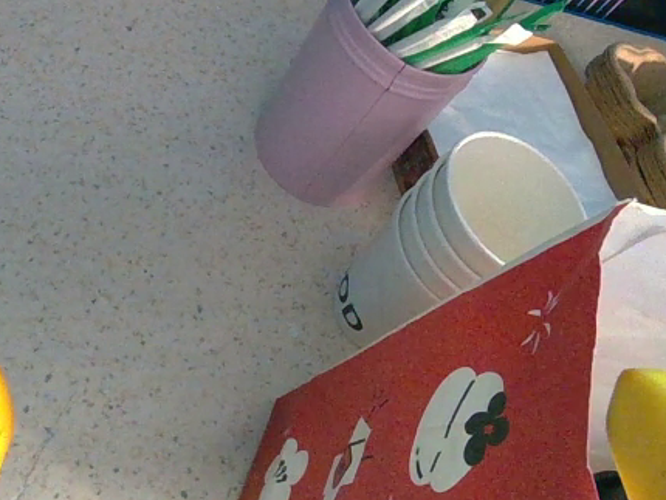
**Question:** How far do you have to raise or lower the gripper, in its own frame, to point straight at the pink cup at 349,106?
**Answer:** For the arm to point straight at the pink cup at 349,106, its up/down shift in the gripper's own frame is 5.6 centimeters down.

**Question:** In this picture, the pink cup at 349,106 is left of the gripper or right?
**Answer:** Measured against the claw, the pink cup at 349,106 lies right.

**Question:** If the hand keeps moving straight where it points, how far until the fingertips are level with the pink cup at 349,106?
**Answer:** For the fingertips to be even with the pink cup at 349,106, the arm must advance 28.4 centimeters.

